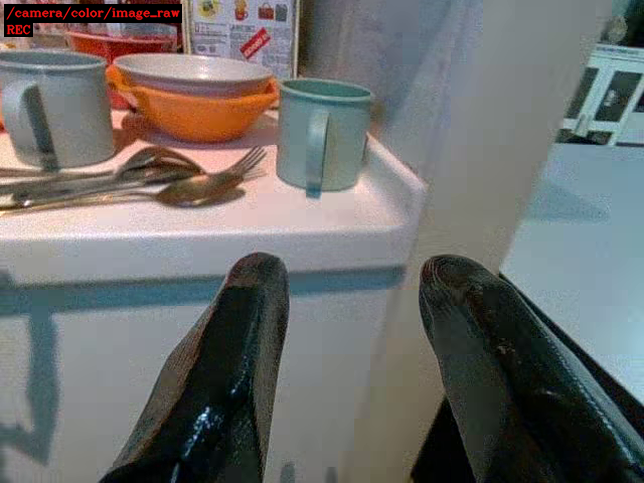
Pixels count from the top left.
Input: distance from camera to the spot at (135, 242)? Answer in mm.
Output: 264
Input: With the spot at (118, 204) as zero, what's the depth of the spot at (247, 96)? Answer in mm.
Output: 102
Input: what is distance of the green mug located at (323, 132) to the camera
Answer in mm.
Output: 315
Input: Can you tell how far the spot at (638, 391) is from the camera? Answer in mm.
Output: 307
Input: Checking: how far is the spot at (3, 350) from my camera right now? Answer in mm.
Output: 291
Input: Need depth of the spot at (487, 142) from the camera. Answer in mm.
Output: 286
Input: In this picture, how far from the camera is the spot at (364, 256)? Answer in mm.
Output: 314
